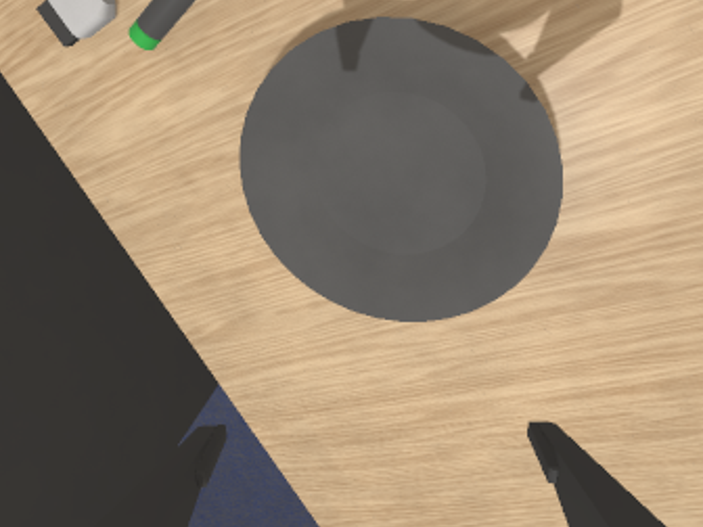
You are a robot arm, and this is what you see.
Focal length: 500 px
- How far would I have to move to get from the plug seen at x=78, y=7 to the plate seen at x=400, y=170 in a straight line?
- Just about 7.7in.
- Calculate the distance from the spot at x=482, y=241 to the spot at x=273, y=511.
- About 79.0in, straight-line.
- Say the depth of the plug seen at x=78, y=7.
- It's roughly 10.6in from the lens.
- Which lies at a shorter distance from the camera: the spot at x=298, y=300 or the spot at x=540, y=302?
- That's the spot at x=540, y=302.
- Give the depth of the plate seen at x=400, y=170 relative to the camera.
- Around 11.1in.
- From the camera, how far is the spot at x=281, y=425?
- Its depth is about 17.3in.
